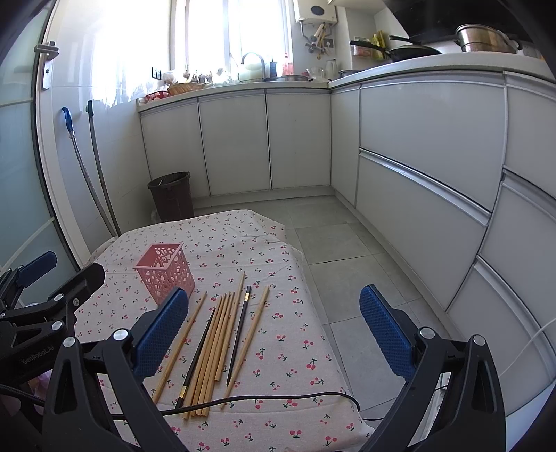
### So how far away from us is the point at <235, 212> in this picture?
Approximately 0.697 metres.

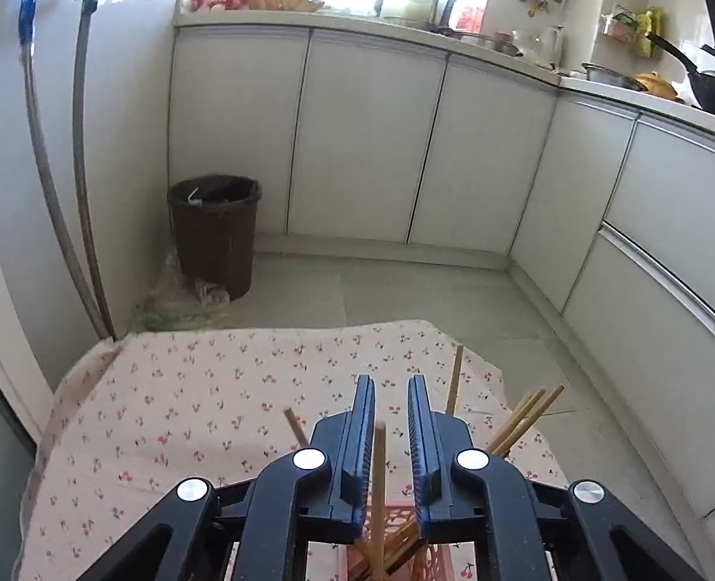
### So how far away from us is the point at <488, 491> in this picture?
Approximately 0.064 metres.

